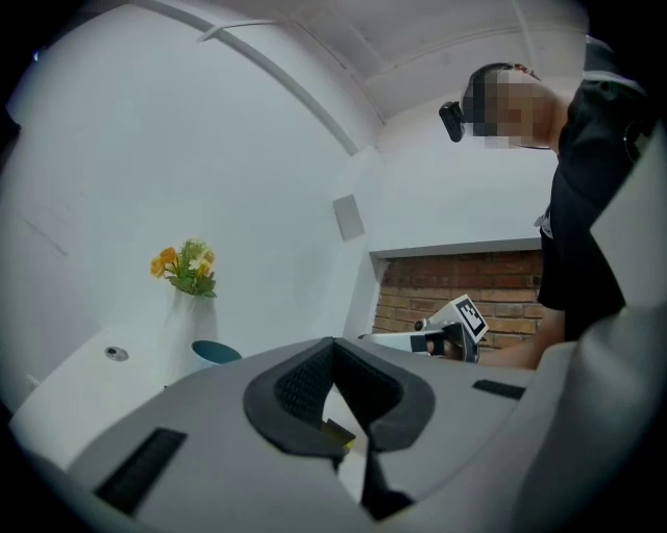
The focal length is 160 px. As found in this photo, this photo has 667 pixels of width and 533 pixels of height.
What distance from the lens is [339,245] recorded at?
0.845 meters

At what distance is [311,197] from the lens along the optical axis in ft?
2.373

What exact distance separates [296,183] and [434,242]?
0.654 meters

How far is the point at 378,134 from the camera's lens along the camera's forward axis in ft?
4.037

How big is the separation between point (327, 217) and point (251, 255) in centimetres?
43.4

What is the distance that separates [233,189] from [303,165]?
1.244 ft

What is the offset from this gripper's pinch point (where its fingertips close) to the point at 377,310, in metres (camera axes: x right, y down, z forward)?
(0.223, 0.182, 0.673)

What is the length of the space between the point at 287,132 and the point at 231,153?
32.7 cm

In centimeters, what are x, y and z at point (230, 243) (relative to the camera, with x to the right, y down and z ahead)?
(-34.4, -7.6, 47.3)

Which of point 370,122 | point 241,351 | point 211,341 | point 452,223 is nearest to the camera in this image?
point 211,341

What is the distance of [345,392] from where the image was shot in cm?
9.4

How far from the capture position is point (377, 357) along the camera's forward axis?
3.11 inches

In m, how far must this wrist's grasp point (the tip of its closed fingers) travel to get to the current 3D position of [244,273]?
0.507

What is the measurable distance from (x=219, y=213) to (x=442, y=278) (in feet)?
3.033

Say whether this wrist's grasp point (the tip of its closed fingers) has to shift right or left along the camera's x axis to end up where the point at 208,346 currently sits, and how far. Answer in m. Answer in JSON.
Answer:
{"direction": "left", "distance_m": 0.205}

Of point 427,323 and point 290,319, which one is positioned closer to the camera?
point 427,323

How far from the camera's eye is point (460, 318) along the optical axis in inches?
6.54

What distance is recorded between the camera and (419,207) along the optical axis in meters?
0.688

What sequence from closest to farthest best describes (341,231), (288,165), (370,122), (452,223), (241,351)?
1. (241,351)
2. (452,223)
3. (288,165)
4. (341,231)
5. (370,122)

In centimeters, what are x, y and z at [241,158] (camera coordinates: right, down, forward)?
(-35.2, -41.1, 48.3)

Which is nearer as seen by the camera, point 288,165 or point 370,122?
point 288,165

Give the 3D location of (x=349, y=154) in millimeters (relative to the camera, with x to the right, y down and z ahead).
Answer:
(115, -779, 963)

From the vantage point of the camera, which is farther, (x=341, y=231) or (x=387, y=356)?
(x=341, y=231)

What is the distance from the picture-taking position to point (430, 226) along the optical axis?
24.23 inches

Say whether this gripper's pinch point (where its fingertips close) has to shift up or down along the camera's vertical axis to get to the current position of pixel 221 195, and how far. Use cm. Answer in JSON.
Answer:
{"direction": "up", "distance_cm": 29.5}

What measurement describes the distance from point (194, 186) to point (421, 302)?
99.1 centimetres

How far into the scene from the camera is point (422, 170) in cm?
76.0
